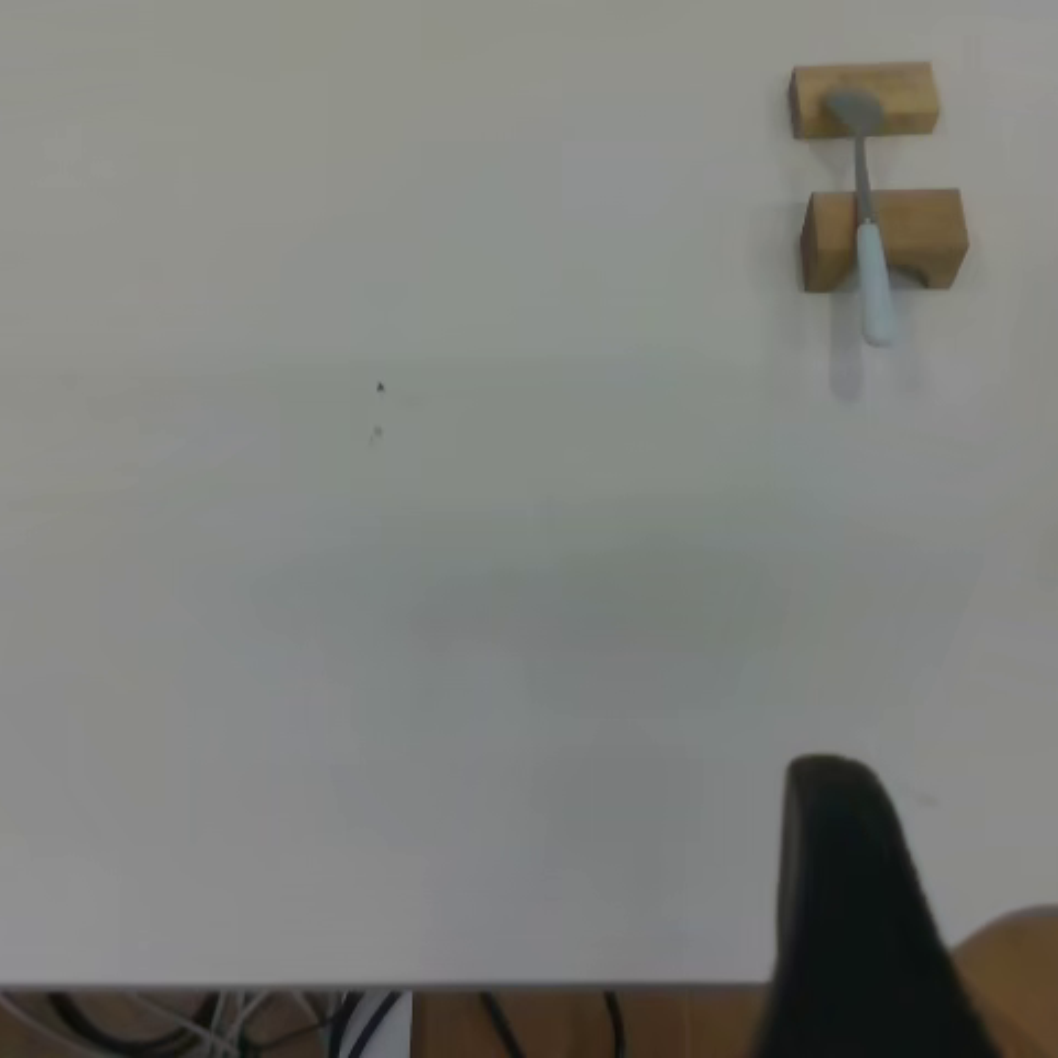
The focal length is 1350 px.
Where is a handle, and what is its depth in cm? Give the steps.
Position in the image: (878, 309)
Endpoints: (871, 221), (880, 344)
Apparent size = √((880 - 871)² + (344 - 221)²) = 123 px
Actual size ≈ 5.0 cm
Distance from the camera = focal length × actual size / apparent size = 1350 × 5.0 / 123 = 54.9 cm
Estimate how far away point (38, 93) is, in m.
0.623
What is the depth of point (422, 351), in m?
0.556
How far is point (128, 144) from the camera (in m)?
0.608
